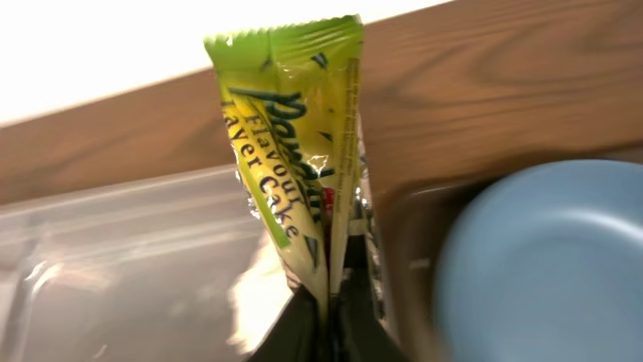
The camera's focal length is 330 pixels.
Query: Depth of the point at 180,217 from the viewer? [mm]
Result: 299 mm.
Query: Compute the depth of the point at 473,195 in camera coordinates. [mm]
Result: 266 mm.
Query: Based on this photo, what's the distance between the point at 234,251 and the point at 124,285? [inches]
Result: 4.0 in.
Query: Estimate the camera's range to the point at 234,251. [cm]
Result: 27.6 cm.
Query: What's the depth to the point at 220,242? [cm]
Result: 28.2 cm.
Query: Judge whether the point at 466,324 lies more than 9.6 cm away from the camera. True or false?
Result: True.
